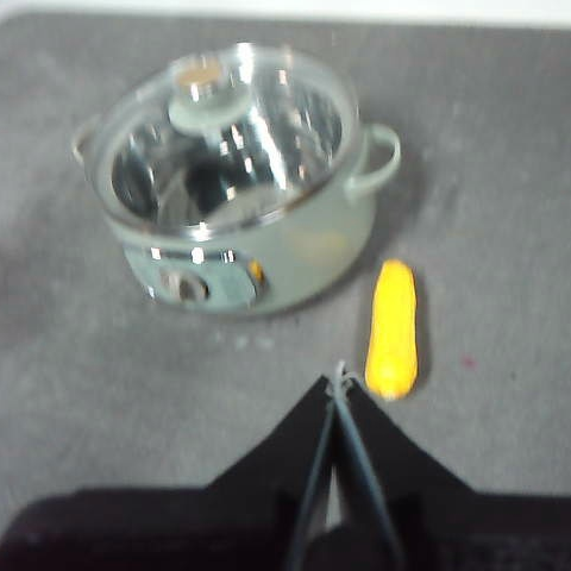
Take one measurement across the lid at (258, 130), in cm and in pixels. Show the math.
Actual size ≈ 23.9 cm
Edge pixels: (88, 176), (356, 104)
Size in the image = √((356 - 88)² + (176 - 104)²) = 278 px
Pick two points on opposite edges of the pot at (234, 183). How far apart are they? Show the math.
Actual size ≈ 23.5 cm
Edge pixels: (128, 262), (354, 98)
Size in the image = √((354 - 128)² + (262 - 98)²) = 279 px
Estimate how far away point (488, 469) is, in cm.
40.0
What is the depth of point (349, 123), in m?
0.440
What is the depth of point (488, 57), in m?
0.684
